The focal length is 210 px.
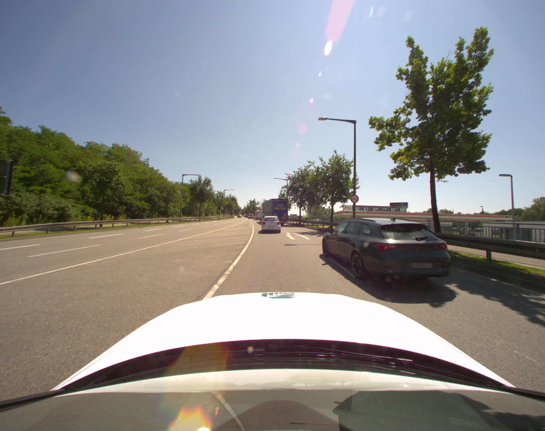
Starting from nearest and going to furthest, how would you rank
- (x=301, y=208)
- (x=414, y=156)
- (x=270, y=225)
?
1. (x=414, y=156)
2. (x=270, y=225)
3. (x=301, y=208)

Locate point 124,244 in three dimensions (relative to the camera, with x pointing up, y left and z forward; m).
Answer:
(-1.52, 7.77, 10.98)

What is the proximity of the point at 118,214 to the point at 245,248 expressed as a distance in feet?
98.2

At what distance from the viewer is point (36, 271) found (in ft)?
18.8

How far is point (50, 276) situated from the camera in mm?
5277

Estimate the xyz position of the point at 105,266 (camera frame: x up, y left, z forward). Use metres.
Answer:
(-1.49, 4.99, 6.26)

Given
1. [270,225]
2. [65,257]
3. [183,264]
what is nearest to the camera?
[183,264]

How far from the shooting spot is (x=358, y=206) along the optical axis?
127 feet

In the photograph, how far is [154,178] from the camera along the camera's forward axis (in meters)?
37.4

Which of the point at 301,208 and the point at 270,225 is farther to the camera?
the point at 301,208

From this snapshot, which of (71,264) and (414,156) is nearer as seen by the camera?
(71,264)

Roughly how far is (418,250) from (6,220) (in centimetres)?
2948

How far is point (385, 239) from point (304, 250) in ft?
16.6

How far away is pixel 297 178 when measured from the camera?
1253 inches

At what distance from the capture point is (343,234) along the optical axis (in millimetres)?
5876

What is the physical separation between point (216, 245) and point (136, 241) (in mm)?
5449

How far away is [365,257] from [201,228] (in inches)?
834

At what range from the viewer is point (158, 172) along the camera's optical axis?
38.9 m

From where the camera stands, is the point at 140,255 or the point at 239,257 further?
the point at 140,255

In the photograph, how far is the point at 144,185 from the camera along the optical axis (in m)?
36.9

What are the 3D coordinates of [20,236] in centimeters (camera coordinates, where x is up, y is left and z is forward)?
(-132, 1595, 1330)

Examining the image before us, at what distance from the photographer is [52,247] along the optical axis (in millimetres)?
10360

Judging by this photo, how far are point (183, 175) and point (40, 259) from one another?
31020mm
